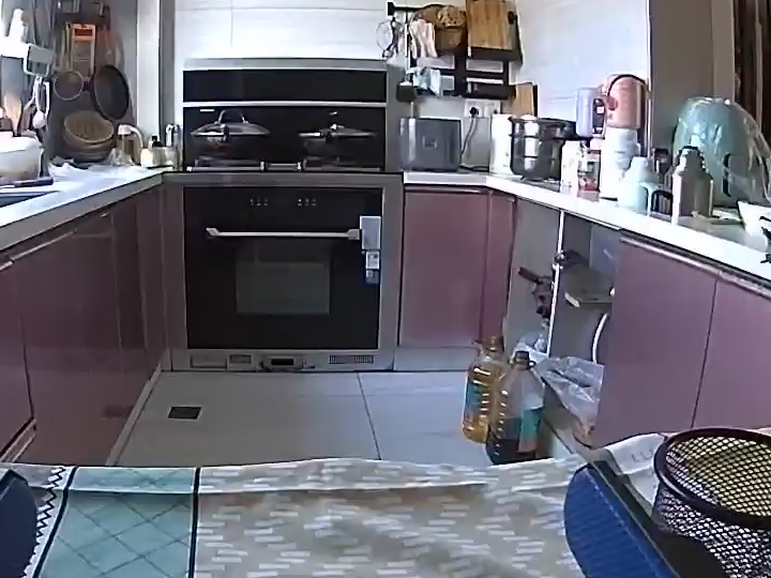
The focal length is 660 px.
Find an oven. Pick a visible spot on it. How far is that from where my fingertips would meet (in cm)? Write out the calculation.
Where the fingertips would meet: pixel (299, 457), depth ≈ 13.1 cm
Oven: pixel (290, 282), depth ≈ 242.7 cm
Ahead = object depth − fingertip depth = 242.7 − 13.1 = 229.6 cm
Right of the fingertips ≈ -3.5 cm
Down from the fingertips ≈ -4.9 cm
Distance = √(ahead² + right² + down²) = √(229.6² + (-3.5)² + (-4.9)²) = 229.7 cm
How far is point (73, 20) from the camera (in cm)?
249.2
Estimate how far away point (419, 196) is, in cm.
235.1
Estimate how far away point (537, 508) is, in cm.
35.4
